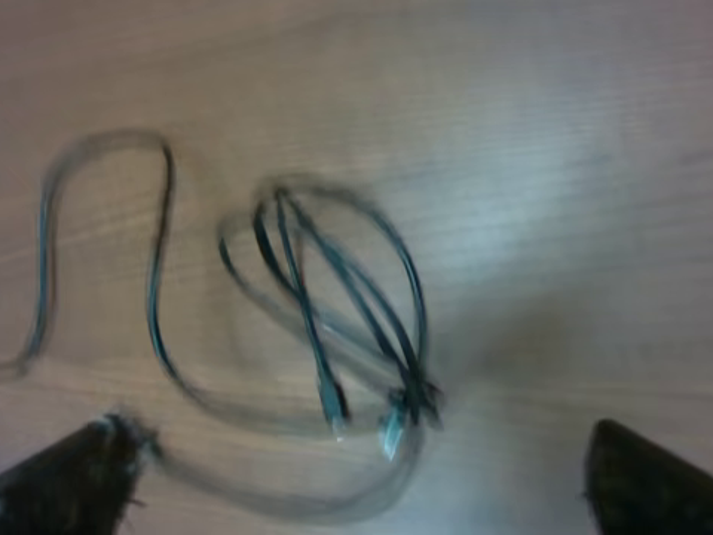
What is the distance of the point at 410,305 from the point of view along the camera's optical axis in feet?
0.91

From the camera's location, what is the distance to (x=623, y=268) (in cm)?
24.3

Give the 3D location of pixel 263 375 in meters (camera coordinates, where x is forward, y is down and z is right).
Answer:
(0.305, 0.068, -0.058)

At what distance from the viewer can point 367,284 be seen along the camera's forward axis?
0.28 metres

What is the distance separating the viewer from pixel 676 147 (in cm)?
23.5

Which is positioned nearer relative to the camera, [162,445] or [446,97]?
[446,97]

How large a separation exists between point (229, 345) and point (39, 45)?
0.879 feet

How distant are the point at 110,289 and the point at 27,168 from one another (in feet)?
0.39

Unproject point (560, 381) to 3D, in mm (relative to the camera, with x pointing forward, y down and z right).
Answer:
(252, 60, 108)

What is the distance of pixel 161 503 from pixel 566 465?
263mm

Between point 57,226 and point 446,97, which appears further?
point 57,226

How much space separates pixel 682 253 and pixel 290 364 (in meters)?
0.22

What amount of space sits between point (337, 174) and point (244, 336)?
0.12 m

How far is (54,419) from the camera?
358 mm

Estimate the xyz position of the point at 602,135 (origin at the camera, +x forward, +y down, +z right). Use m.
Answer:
(0.245, -0.068, 0.128)

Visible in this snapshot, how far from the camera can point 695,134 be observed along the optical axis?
23.2 centimetres

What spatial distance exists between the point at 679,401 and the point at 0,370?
45.6cm

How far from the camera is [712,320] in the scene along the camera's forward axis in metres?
0.23

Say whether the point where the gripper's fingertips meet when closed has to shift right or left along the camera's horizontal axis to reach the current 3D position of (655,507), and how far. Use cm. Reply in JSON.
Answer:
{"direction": "right", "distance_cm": 4.5}

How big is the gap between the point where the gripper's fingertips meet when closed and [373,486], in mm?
212

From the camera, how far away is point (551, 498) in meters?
0.25

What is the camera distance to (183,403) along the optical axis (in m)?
0.32

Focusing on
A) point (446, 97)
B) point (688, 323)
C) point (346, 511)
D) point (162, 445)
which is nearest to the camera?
point (688, 323)

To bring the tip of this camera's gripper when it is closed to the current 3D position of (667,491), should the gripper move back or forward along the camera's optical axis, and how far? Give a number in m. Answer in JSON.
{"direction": "back", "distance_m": 0.025}

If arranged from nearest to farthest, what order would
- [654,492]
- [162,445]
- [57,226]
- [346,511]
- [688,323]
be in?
[654,492], [688,323], [346,511], [162,445], [57,226]

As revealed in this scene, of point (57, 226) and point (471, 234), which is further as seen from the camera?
point (57, 226)

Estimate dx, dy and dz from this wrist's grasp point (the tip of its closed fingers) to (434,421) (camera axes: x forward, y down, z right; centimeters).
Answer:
(17.8, 5.3, 4.2)
